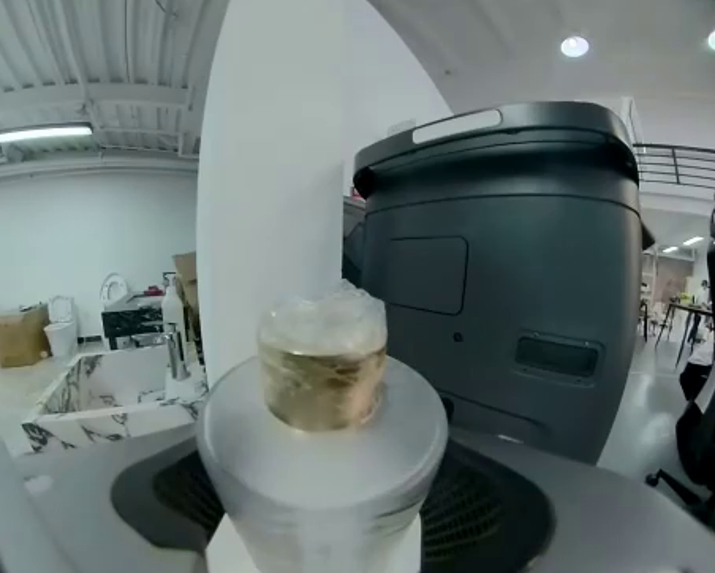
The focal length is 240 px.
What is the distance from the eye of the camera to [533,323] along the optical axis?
30.0 cm

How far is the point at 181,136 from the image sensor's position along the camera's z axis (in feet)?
7.175

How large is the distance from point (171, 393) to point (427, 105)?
265.0 cm

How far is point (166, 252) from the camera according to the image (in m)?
3.011

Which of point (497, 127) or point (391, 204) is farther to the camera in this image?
point (391, 204)

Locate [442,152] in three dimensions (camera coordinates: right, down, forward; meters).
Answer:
(0.133, -0.206, 0.345)

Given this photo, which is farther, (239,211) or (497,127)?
(239,211)

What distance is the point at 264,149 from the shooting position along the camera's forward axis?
1.164ft

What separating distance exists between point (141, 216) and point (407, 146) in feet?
13.615

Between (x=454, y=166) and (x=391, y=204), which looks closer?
(x=454, y=166)

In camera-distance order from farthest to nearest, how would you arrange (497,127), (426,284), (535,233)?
(426,284) > (535,233) > (497,127)

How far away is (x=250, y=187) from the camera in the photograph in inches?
13.64

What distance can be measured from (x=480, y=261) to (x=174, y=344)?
2.520 ft

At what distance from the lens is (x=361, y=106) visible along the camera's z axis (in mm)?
1497

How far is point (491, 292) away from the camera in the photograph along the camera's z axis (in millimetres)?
338

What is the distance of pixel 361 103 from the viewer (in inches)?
59.00

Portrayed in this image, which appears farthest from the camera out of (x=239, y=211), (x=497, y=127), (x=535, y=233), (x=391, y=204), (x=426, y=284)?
(x=391, y=204)

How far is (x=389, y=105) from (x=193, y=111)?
75.63 inches

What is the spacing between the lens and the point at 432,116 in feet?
6.350

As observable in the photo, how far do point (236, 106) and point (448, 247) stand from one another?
1.355ft

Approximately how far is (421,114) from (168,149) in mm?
3652

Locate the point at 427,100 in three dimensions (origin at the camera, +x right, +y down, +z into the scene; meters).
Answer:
(0.675, -1.702, 1.914)

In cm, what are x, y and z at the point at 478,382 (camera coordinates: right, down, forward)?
(19.4, 14.6, 34.4)
